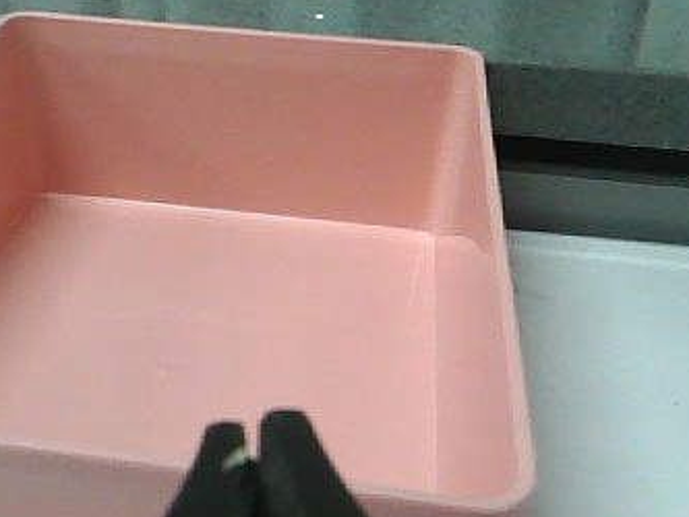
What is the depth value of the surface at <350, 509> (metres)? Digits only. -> 0.09
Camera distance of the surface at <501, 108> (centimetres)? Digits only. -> 50
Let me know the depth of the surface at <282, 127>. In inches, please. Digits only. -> 20
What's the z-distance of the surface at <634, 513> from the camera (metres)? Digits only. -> 0.36
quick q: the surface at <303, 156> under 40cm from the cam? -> No
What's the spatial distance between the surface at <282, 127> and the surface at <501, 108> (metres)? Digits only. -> 0.11
